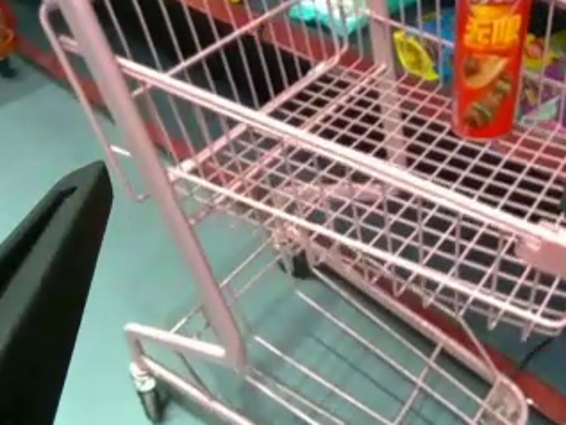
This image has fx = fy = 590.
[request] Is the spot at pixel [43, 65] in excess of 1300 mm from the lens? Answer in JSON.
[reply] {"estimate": true}
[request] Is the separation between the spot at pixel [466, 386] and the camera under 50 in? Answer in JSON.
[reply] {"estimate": true}
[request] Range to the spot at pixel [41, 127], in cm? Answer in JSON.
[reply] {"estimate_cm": 162.8}
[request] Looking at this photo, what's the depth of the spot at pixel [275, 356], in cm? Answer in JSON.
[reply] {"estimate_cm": 106.6}
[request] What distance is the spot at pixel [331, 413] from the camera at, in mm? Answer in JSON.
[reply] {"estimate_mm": 990}
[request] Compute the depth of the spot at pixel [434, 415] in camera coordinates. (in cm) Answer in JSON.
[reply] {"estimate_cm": 96.9}
